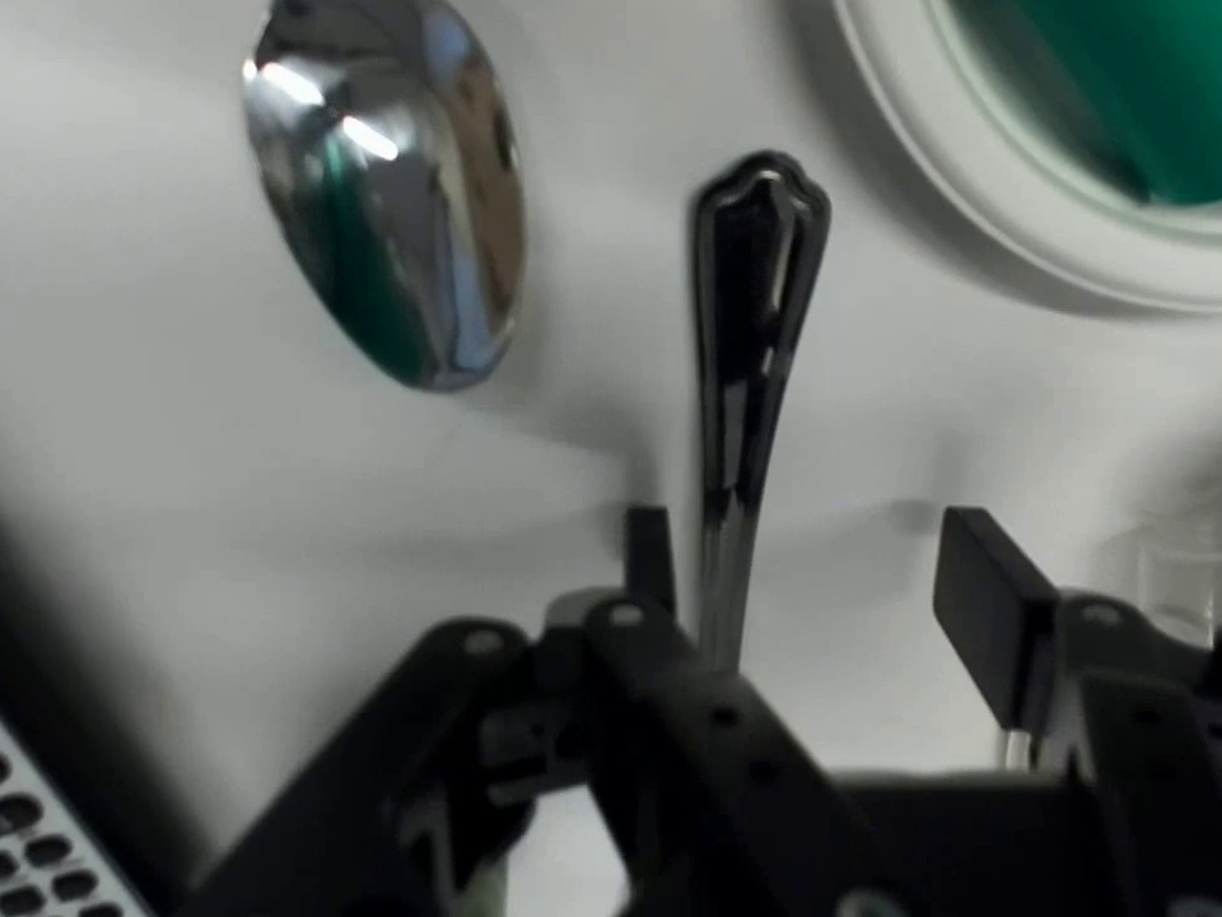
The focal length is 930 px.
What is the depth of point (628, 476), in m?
0.174
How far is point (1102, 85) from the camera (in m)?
0.134
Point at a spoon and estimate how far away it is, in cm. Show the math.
Position in the image: (391, 190)
Edges: (272, 211), (516, 170)
Apparent span = sqrt((516 - 272)^2 + (211 - 170)^2) = 247 px
Real span ≈ 3.4 cm
Distance = focal length * real span / apparent span = 930 * 3.4 / 247 = 12.8 cm
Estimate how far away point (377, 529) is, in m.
0.173
